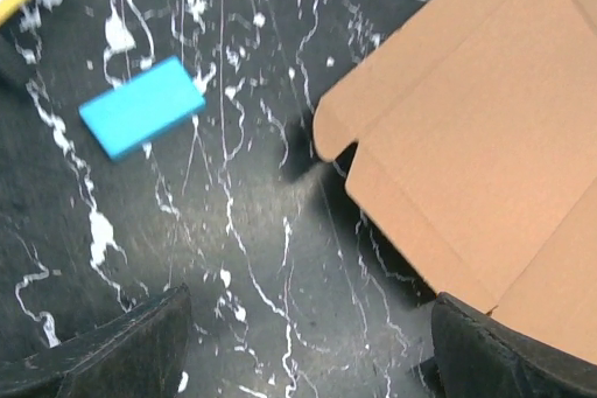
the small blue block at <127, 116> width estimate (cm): 3.0
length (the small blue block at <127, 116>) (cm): 5.8
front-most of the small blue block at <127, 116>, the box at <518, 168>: small blue block
